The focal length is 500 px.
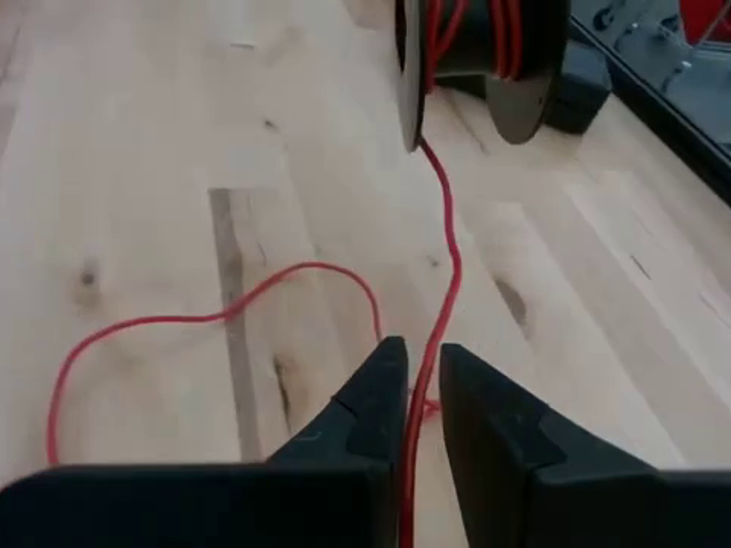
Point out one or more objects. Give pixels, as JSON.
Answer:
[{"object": "red cord", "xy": [450, 244]}]

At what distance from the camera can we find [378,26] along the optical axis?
1.389 feet

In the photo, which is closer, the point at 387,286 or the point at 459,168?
the point at 387,286

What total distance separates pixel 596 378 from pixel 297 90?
0.250m

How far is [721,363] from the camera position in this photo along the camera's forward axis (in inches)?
9.63

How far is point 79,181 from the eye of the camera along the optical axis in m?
0.234

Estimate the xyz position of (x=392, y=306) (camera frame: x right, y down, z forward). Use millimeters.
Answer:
(12, 15, 223)

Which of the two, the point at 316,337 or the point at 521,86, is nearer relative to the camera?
the point at 521,86

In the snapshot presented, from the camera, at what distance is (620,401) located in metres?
0.215

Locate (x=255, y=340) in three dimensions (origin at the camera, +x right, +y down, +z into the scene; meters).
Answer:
(-0.044, 0.026, 0.198)

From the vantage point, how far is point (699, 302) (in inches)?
10.76

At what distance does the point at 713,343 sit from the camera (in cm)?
25.3

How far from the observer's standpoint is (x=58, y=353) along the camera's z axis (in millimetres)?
177

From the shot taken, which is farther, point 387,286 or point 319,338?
point 387,286

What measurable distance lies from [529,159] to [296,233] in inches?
7.19

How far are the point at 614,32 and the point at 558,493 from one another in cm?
339.1

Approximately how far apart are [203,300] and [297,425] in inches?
2.62

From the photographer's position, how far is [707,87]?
2629mm
